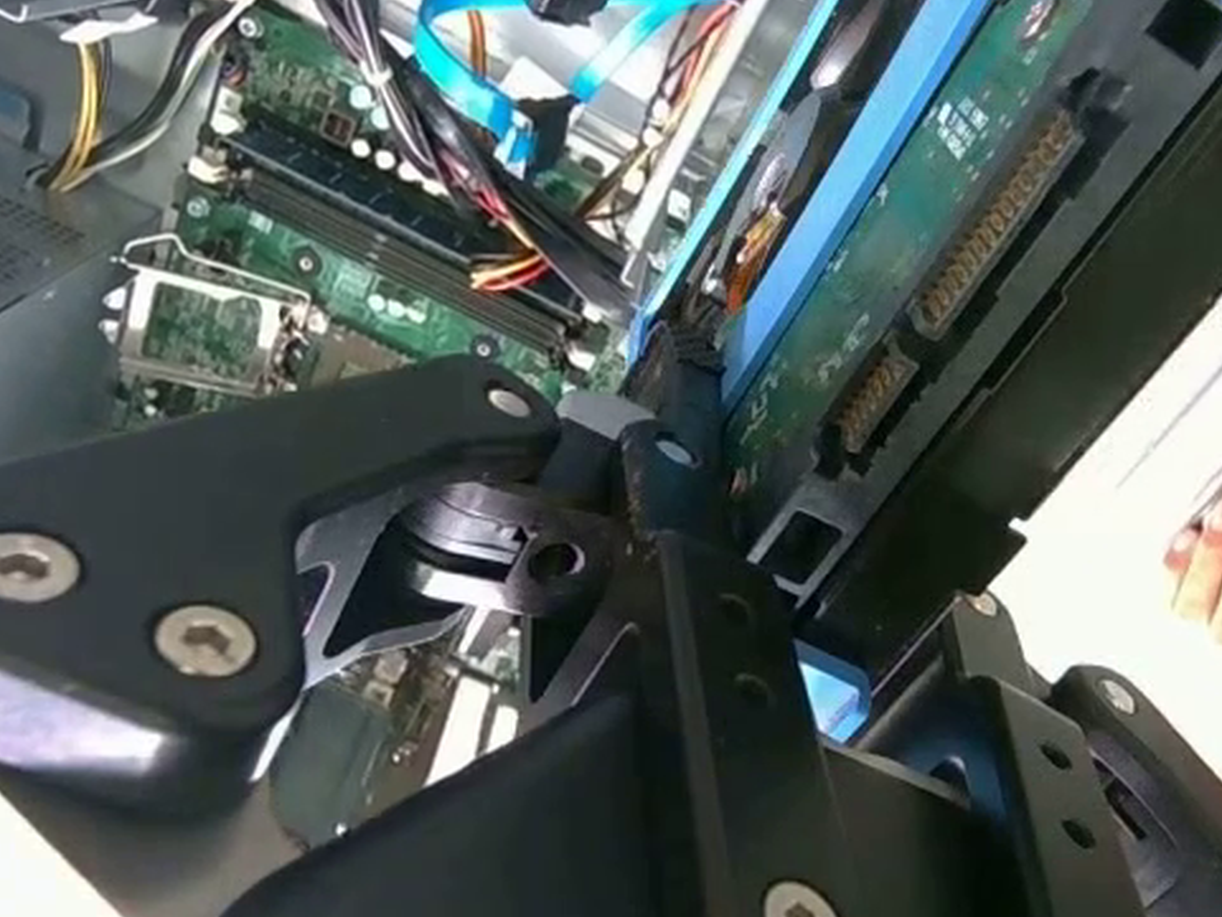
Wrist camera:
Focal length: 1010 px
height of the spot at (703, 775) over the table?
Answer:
It's 340 millimeters up.
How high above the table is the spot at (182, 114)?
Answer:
Its height is 0 millimeters.
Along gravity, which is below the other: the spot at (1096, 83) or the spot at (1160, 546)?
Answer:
It's the spot at (1160, 546).
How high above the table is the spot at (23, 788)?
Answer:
It's 347 millimeters up.
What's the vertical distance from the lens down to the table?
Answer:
The camera is at 389 millimeters.
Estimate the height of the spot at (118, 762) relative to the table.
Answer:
Its height is 346 millimeters.
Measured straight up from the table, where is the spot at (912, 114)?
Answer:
It's 257 millimeters up.
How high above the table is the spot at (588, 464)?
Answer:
It's 285 millimeters up.
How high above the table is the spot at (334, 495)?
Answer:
Its height is 317 millimeters.
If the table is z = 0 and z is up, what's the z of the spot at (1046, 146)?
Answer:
It's 283 millimeters up.
